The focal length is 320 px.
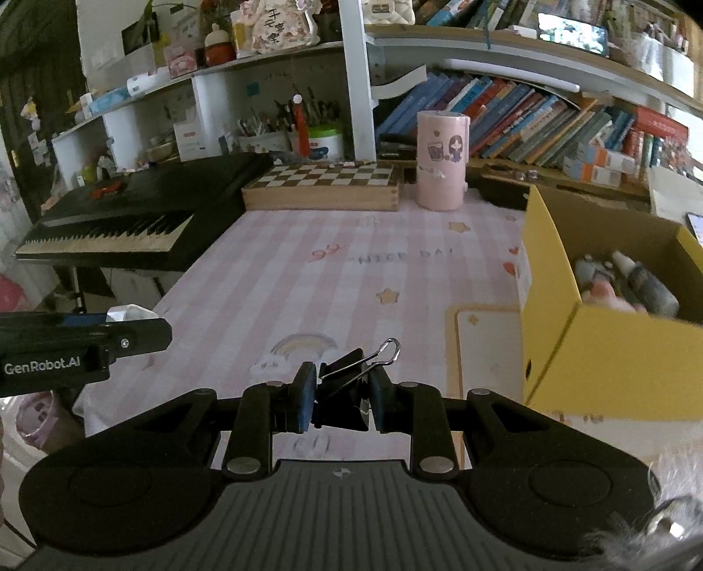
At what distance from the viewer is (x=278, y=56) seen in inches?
24.66

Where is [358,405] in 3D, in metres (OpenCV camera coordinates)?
(0.008, 0.044, 0.122)

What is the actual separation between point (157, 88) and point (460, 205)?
82.1 cm

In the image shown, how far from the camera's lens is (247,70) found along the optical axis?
2.627 feet

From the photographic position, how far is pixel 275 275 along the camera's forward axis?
1.371ft

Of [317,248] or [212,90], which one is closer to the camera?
[317,248]

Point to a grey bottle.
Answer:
[650,286]

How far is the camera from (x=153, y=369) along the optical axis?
30.4 cm

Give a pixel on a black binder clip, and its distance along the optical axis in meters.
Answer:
(347, 386), 0.121 meters

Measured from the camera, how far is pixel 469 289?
0.359 metres

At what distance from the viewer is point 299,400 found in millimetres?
94

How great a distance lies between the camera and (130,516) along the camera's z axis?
0.120 feet

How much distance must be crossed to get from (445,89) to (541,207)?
463 mm

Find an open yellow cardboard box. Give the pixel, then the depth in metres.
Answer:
[584, 350], 0.172 metres

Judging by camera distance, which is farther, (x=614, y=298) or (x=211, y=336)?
(x=211, y=336)

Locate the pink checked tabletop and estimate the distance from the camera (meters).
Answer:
(307, 272), 0.418 meters

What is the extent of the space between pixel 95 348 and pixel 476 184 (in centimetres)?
66.0

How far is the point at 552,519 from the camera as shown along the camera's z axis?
3.6 cm

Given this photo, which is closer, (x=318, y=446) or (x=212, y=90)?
(x=318, y=446)

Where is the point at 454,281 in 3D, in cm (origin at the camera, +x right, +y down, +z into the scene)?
(13.8, -1.2, 37.4)

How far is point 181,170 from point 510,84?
2.597ft
